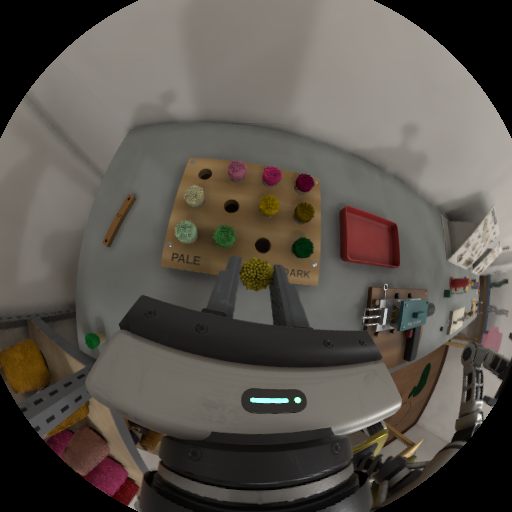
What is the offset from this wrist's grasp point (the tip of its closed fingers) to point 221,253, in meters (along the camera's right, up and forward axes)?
(-0.047, 0.016, 0.075)

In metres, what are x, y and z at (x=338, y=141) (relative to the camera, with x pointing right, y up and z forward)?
(0.192, 0.266, 0.299)

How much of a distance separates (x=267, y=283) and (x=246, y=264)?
0.91 inches

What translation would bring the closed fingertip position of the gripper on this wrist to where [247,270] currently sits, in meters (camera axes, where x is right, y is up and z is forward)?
(-0.007, 0.001, -0.016)

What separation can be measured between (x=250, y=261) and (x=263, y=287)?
0.93 inches

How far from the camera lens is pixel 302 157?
0.973 ft

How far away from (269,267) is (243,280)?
0.078ft

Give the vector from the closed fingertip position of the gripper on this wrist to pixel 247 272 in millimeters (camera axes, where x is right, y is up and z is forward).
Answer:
(-7, -1, -15)

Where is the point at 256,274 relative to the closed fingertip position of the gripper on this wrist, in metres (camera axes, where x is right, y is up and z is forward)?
(0.001, -0.003, -0.014)

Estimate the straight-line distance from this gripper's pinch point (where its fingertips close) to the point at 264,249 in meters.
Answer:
0.103

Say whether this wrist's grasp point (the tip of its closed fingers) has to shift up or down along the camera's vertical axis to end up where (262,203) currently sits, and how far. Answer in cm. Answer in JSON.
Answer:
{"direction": "up", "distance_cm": 8.1}

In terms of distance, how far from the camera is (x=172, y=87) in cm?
18.1

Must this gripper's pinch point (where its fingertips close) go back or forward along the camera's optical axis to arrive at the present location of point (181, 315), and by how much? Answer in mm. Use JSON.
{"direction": "back", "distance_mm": 95}

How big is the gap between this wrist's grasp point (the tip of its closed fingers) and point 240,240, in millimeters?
90

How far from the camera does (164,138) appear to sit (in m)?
0.267

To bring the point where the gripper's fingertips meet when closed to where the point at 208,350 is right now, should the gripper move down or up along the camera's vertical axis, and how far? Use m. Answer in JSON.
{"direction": "down", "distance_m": 0.018}

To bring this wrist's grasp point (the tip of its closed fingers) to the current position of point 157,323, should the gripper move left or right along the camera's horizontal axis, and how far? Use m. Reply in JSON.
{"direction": "left", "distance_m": 0.035}

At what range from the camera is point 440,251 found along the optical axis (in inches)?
13.48

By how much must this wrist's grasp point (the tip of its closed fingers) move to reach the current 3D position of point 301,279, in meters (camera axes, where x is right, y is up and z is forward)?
(0.065, -0.021, 0.084)

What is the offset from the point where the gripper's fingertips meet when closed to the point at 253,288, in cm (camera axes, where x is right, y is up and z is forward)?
(-0.2, -1.4, -1.5)
